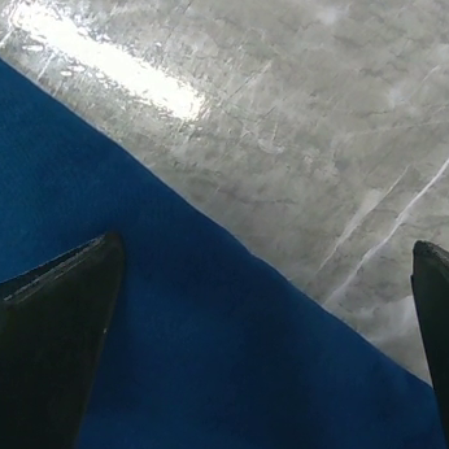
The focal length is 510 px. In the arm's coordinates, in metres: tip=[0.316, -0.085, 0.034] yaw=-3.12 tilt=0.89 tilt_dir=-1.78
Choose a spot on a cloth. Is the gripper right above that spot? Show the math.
Cloth: at (239, 393)
Where the gripper would land: (249, 241)
Error right in the image ≈ -0.004 m
Error up in the image ≈ -0.048 m
Image right, in the arm's axes = (cos(yaw), sin(yaw)) = (cos(-3.12), sin(-3.12)) = (-1.000, -0.022)
Image up, in the arm's axes = (-sin(yaw), cos(yaw)) = (0.022, -1.000)
Move = error right * image right + error up * image up = -0.004 * (-1.000, -0.022) + (-0.048) * (0.022, -1.000) = (0.003, 0.048) m
New position = tip + move = (0.316, -0.085) + (0.003, 0.048) = (0.319, -0.037) m
Distance to move = sqrt(0.003^2 + 0.048^2) = 0.048 m
Lined up (within 0.02 m)? 0.048 >= 0.02, so no
